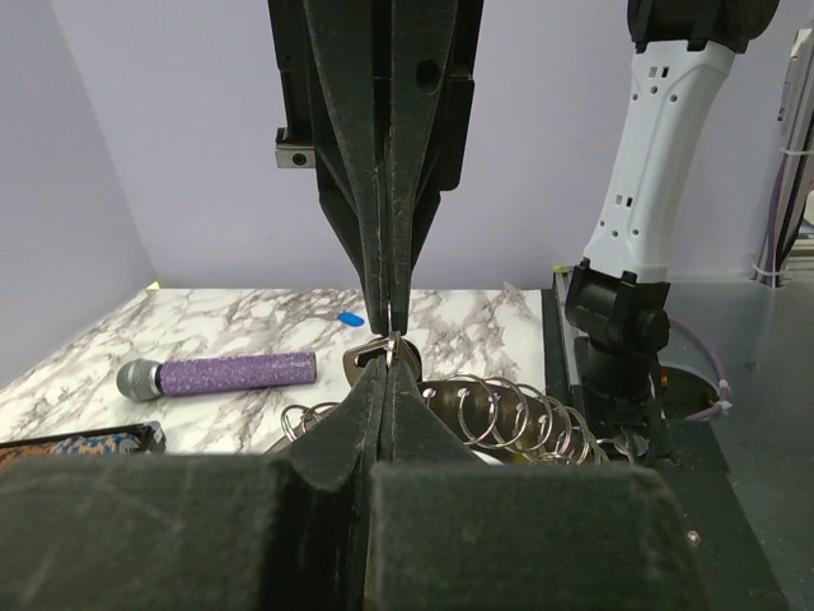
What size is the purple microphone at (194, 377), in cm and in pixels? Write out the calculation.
Actual span ≈ 23.7 cm
Opposite edges: (117, 381), (315, 372)
Span in the image = √((315 − 117)² + (381 − 372)²) = 198 px
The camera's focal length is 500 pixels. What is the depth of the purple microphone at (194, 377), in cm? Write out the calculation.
Depth = focal length × actual span / span in the image = 500 × 23.7 / 198 = 59.8 cm
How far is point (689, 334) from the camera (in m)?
0.615
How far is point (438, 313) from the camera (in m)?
0.733
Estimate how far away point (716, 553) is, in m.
0.369
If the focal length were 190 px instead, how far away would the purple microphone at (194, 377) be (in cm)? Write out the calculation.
Depth = focal length × actual span / span in the image = 190 × 23.7 / 198 = 22.7 cm
